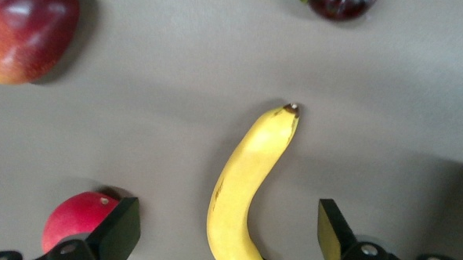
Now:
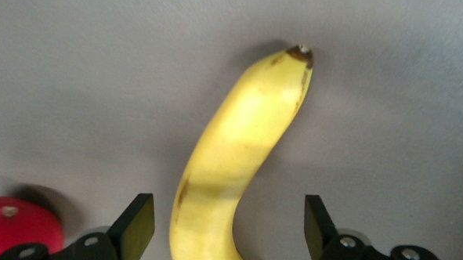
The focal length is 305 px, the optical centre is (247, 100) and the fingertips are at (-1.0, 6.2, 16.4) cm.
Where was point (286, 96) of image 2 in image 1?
[283, 133]
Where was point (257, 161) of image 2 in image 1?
[265, 172]
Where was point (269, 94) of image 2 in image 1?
[272, 132]
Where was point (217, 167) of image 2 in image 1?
[240, 175]
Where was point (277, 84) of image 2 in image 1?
[278, 126]
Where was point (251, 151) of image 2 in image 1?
[261, 166]
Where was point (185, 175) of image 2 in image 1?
[220, 180]
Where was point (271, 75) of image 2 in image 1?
[274, 121]
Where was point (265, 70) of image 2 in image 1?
[271, 118]
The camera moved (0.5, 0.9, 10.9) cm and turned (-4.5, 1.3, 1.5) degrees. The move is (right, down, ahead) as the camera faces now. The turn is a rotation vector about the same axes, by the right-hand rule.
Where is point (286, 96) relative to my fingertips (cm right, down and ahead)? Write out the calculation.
In image 1: (283, 133)
Lens distortion: small, but the point shifts too little to triangulate reliably
Estimated depth ≈ 14.9 cm
Right of the camera = (x − centre x) × depth / focal length = (286 − 247) × 14.9 / 305 = 1.9 cm
Down from the camera = (y − centre y) × depth / focal length = (96 − 100) × 14.9 / 305 = -0.2 cm
Offset = (right, down, depth) − fingertips = (1.9, -0.2, 14.9) − (-1.0, 6.2, 16.4) = (2.9, -6.4, -1.5) cm
Between the fingers? no
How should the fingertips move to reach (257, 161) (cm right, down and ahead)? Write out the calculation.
In image 1: (265, 172)
Lens distortion: small
Corrected for the turn = (265, 172) rotated by (4.5, -1.3, -1.5) degrees = (259, 147)
Shift in y = 147 − 161 = -14 px
Pixels from centre = 147 − 100 = 47 px
Depth = (focal length × move down − pixels from centre × move ahead) / shift = (305 × 0.9 − 47 × 10.9) / (-14) = (274.5 − 512.3) / (-14) = -237.8 / (-14) = 17.0 cm
Right of the camera = (x − centre x) × depth / focal length = (257 − 247) × 17.0 / 305 = 0.6 cm
Down from the camera = (y − centre y) × depth / focal length = (161 − 100) × 17.0 / 305 = 3.4 cm
Offset = (right, down, depth) − fingertips = (0.6, 3.4, 17.0) − (-1.0, 6.2, 16.4) = (1.6, -2.8, 0.6) cm
Between the fingers? no
